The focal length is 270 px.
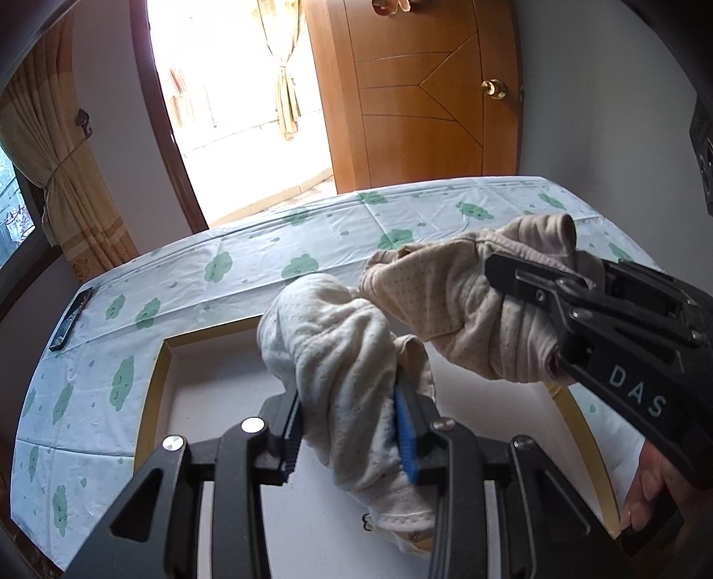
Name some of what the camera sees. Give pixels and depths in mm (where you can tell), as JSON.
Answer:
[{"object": "open drawer", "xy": [154, 387], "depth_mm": 175}, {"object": "dark remote", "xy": [71, 320]}]

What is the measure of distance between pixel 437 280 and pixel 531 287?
56 mm

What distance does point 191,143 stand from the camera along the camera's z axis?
160.5 centimetres

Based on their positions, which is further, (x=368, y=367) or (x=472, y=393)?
(x=472, y=393)

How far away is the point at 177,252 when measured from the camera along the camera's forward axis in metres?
0.38

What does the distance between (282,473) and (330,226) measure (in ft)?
1.09

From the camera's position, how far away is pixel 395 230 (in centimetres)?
33.0

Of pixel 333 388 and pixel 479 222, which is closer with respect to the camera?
pixel 333 388

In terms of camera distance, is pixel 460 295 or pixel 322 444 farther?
pixel 460 295

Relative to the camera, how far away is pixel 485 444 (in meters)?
0.07

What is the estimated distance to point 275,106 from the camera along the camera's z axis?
182.9 centimetres

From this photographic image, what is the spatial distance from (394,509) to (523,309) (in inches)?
3.88

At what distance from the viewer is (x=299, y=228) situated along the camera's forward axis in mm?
367

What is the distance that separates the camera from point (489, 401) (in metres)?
0.16

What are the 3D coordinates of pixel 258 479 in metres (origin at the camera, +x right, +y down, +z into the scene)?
(-0.025, 0.048, 0.061)

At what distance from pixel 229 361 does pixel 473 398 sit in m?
0.19

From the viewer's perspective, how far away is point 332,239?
1.094 feet

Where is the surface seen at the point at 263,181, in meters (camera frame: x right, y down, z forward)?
(-0.757, -1.094, 2.167)
